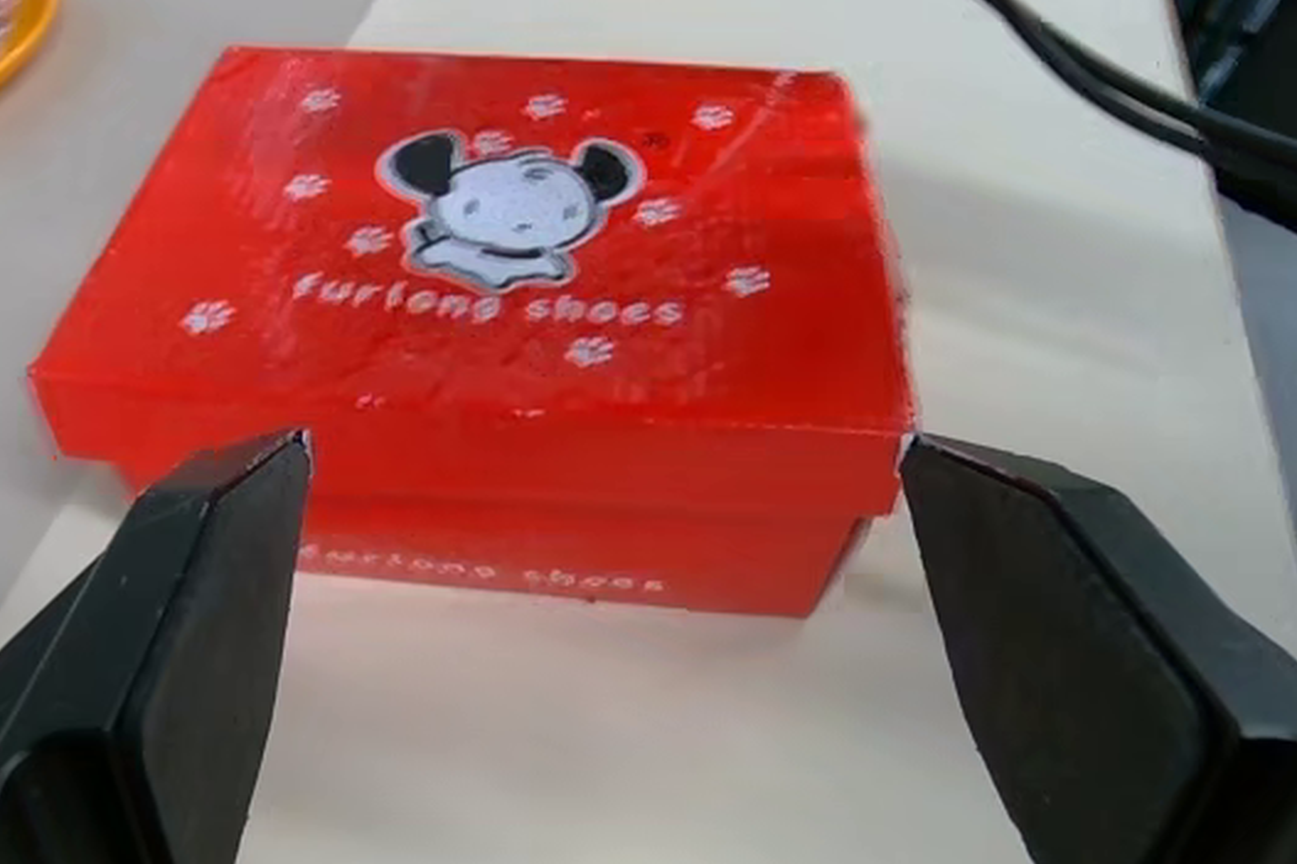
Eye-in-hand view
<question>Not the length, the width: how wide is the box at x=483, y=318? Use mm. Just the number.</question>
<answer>200</answer>
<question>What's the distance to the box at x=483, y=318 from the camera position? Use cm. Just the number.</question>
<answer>22.7</answer>
